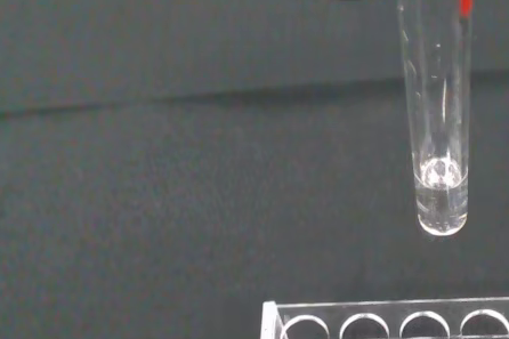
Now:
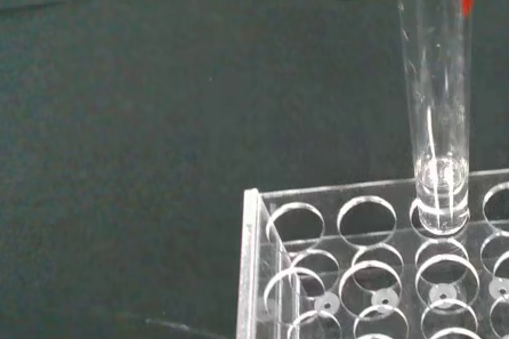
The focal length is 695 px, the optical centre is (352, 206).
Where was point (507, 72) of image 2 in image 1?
[487, 199]
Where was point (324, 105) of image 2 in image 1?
[329, 217]
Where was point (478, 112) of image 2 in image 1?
[462, 233]
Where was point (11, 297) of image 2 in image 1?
out of view
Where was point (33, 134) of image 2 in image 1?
[71, 225]
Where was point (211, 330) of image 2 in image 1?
out of view
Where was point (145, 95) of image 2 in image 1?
[172, 197]
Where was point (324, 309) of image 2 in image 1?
out of view
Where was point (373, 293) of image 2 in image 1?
out of view
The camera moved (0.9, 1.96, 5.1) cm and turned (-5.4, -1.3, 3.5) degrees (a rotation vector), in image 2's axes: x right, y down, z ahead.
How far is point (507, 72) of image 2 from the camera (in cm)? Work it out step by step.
In image 1: (487, 199)
Lens distortion: small
Corrected for the turn = (487, 199) rotated by (5.4, 1.3, -3.5) degrees = (502, 124)
Disparity in y = 124 - 72 = 52 px
Pixels from centre = 124 - 206 = -82 px
Depth = (focal length * move down - pixels from centre * move ahead) / disparity = (695 * 1.96 - (-82) * 5.1) / 52 = (1362.2 - (-418.2)) / 52 = 1780.4 / 52 = 34.2 cm
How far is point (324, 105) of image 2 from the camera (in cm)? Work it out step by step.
In image 1: (329, 217)
Lens distortion: small
Corrected for the turn = (329, 217) rotated by (5.4, 1.3, -3.5) degrees = (343, 152)
Disparity in y = 152 - 105 = 47 px
Pixels from centre = 152 - 206 = -54 px
Depth = (focal length * move down - pixels from centre * move ahead) / disparity = (695 * 1.96 - (-54) * 5.1) / 47 = (1362.2 - (-275.4)) / 47 = 1637.6 / 47 = 34.8 cm
